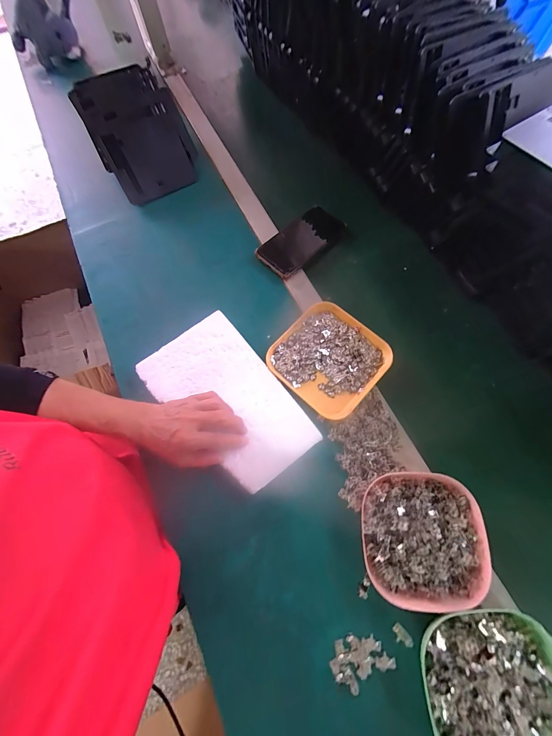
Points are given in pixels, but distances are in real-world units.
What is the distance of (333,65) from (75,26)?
0.610 metres

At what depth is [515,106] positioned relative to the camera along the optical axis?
1.101 feet

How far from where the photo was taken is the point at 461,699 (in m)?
0.282

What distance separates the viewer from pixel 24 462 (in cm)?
23.6

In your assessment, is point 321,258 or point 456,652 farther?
point 321,258

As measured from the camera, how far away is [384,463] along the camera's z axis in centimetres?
36.8

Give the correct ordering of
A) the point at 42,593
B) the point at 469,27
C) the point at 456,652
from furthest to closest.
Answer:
the point at 469,27 > the point at 456,652 > the point at 42,593

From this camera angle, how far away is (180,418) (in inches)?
13.69

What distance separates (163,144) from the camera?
20.16 inches

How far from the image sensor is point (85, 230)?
0.508 meters

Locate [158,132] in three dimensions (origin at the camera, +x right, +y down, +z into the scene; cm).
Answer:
(-20.7, -41.5, 50.3)

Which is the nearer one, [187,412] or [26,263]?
[187,412]

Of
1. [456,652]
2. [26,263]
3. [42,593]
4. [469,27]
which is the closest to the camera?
[42,593]

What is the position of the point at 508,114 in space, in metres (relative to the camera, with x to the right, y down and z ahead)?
(0.275, -0.300, 0.338)

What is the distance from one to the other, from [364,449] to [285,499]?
122 mm

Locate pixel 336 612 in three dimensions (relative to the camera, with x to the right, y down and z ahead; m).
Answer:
(0.068, 0.276, 0.323)

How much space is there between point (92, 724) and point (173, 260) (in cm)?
51.8

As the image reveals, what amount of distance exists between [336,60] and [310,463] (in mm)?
656

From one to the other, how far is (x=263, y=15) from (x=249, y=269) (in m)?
0.550

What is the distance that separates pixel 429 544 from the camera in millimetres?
314

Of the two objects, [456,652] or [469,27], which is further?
[469,27]

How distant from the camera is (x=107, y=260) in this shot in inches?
19.73

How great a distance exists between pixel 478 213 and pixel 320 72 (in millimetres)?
380
